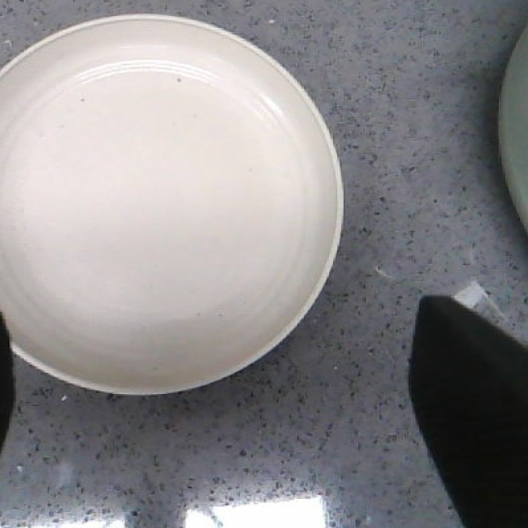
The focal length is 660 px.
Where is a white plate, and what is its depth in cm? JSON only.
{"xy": [143, 193], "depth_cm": 35.0}
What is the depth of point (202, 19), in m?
0.40
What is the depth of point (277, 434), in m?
0.32
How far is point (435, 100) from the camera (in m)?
0.39
